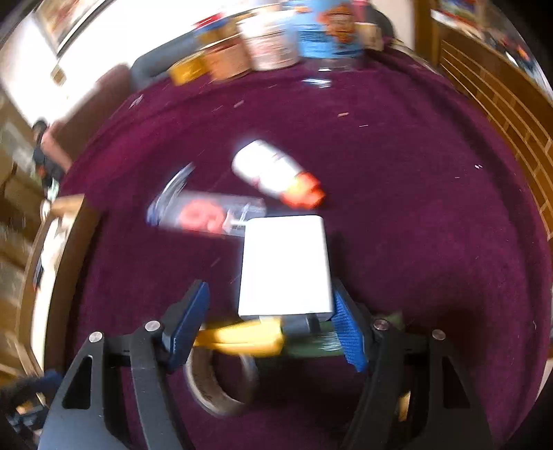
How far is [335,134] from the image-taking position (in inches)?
6.93

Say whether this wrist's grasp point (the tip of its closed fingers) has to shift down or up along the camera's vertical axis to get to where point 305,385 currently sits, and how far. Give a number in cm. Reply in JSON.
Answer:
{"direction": "down", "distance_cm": 5.2}

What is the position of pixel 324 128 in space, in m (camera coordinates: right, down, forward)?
(0.057, -0.095, 0.183)

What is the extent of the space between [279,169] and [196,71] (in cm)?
41.2

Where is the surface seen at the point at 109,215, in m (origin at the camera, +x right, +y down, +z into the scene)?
(-0.195, -0.015, 0.214)

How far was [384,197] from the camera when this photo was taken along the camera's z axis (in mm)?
136

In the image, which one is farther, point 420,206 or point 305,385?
point 420,206

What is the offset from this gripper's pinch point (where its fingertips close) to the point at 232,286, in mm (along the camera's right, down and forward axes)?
(-23, 1, 6)

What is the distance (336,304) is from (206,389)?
8.9 centimetres

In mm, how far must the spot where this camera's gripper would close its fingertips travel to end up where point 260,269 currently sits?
33

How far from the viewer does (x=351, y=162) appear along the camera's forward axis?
0.16m

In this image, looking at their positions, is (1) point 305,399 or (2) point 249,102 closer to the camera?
(1) point 305,399

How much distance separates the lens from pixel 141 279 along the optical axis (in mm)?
156

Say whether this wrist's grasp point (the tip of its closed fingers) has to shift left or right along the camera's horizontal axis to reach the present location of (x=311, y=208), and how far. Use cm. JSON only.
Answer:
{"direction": "right", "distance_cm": 3.1}

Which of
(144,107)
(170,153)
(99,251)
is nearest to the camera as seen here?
(99,251)

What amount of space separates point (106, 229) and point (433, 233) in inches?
12.54

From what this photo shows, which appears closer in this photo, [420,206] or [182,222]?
[420,206]

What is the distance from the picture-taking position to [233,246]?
14.9cm

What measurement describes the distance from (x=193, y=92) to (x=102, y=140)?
267mm

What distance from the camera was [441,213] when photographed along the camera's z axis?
0.12 meters

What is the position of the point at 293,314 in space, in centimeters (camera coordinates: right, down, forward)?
(1.2, 3.8, 8.8)

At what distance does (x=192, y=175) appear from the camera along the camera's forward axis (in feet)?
0.65

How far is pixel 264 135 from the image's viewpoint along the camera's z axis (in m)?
0.20

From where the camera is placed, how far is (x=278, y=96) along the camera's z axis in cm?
23.3

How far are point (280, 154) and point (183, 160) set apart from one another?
12.3 centimetres

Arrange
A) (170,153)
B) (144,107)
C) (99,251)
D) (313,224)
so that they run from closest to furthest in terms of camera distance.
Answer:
(313,224)
(99,251)
(170,153)
(144,107)

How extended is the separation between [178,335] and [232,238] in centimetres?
9.1
